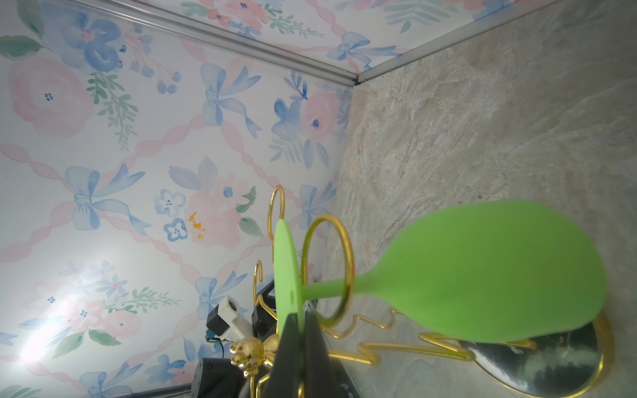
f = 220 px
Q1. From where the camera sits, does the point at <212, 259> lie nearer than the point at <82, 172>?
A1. nope

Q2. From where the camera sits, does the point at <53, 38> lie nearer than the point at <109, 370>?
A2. yep

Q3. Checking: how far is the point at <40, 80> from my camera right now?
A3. 46.9 cm

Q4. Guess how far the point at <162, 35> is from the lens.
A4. 52.8 cm

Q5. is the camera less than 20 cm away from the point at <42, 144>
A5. nope

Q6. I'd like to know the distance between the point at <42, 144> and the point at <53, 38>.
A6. 21.0 cm

